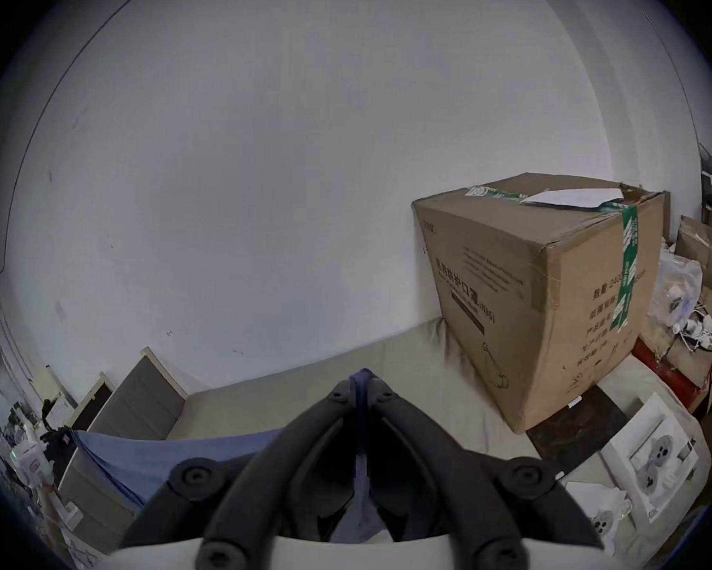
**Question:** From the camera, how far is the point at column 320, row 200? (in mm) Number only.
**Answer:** 753

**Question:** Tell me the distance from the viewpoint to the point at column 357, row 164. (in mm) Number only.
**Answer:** 712

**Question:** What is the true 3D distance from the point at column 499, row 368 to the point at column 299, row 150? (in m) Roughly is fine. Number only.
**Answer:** 0.87

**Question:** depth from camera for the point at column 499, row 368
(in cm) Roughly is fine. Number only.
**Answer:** 46

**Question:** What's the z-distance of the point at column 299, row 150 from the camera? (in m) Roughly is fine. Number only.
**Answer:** 0.68

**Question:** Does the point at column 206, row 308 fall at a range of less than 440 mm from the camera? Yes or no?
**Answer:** No

